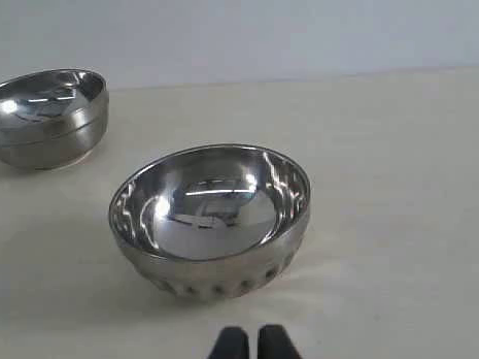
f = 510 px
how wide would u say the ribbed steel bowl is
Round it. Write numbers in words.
five inches
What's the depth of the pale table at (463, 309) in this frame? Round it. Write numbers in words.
thirteen inches
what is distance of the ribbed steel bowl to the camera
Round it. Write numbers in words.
fourteen inches
